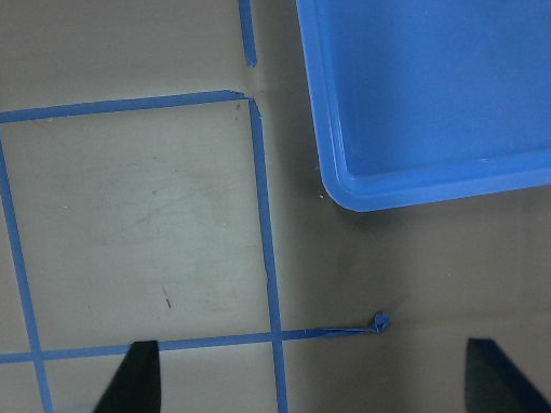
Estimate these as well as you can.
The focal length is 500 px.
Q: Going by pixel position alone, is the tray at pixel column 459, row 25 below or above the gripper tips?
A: above
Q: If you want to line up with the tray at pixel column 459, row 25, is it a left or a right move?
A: right
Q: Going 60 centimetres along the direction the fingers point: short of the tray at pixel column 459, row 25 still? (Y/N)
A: N
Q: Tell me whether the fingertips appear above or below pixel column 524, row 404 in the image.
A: above
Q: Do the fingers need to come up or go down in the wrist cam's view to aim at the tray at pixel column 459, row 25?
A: up
